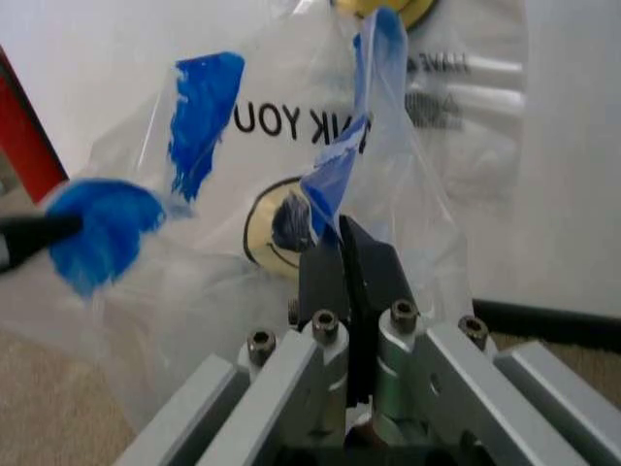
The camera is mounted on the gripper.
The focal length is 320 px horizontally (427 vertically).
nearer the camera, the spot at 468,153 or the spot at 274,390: The spot at 274,390.
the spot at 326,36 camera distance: 39.1 centimetres.
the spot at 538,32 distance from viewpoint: 34.3 centimetres.
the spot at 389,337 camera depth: 8.5 centimetres.
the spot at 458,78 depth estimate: 36.1 centimetres.
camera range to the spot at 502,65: 32.2 centimetres.
